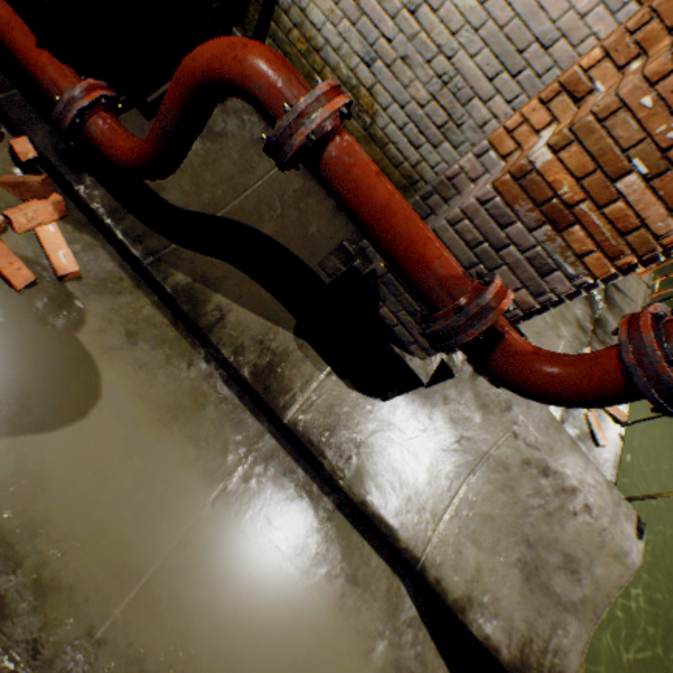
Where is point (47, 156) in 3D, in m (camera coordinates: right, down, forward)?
(-1.67, -1.04, 2.69)

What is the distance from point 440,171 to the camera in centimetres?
323

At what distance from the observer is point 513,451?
3779 millimetres

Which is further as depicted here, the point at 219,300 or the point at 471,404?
the point at 471,404

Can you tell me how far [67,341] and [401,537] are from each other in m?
2.32

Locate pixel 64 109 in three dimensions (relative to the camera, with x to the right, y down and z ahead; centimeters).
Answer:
(-141, -117, 242)

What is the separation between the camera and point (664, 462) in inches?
657

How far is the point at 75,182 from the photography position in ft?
8.96

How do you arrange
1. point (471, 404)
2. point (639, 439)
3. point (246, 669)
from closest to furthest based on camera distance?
point (246, 669) → point (471, 404) → point (639, 439)

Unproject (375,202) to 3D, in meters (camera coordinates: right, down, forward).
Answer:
(0.14, -0.52, 1.99)

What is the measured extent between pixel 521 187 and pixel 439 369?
140 centimetres

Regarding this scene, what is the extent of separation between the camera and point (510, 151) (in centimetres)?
259

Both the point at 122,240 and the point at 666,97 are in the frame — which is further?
the point at 122,240

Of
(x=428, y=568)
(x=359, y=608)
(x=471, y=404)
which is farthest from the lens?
(x=471, y=404)

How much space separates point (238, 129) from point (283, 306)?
49.5 inches

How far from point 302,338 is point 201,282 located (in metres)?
0.75

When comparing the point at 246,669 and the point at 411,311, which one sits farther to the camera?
the point at 411,311

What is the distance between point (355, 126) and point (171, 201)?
1.30 m

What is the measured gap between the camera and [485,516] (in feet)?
11.9

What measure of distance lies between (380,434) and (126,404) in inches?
65.0

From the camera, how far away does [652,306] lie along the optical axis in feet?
6.15

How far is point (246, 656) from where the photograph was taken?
2.46m

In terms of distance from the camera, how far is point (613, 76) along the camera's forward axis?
2251mm
